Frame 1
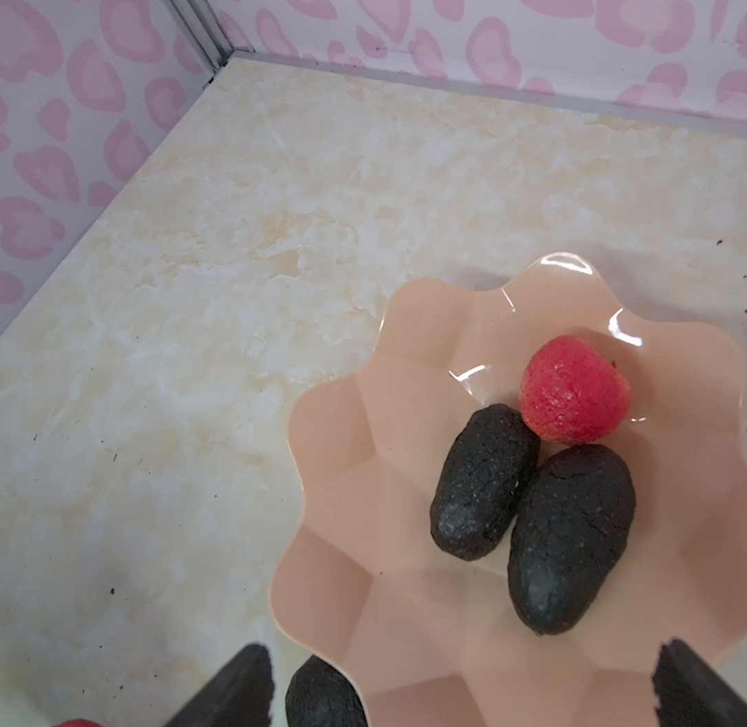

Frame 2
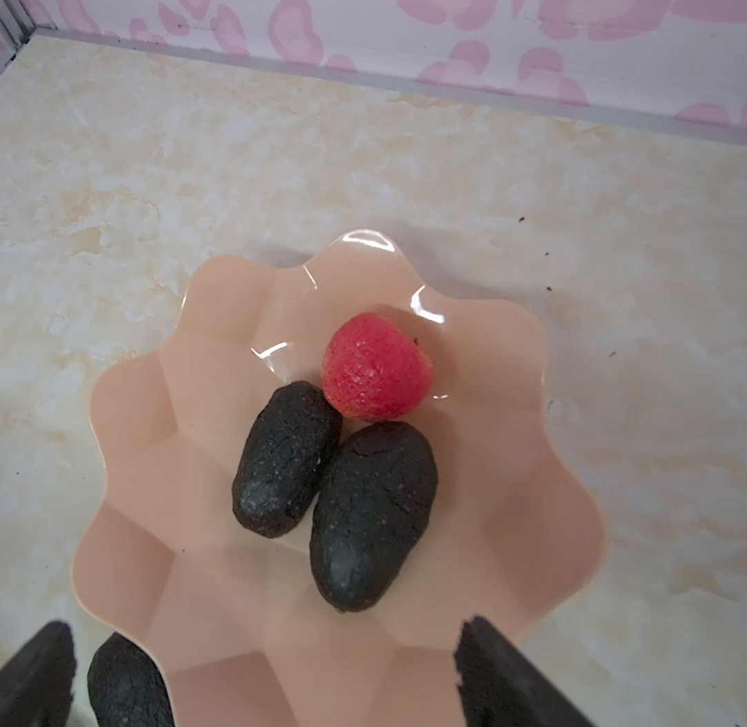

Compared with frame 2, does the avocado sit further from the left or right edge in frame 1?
left
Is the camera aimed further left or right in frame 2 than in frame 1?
right
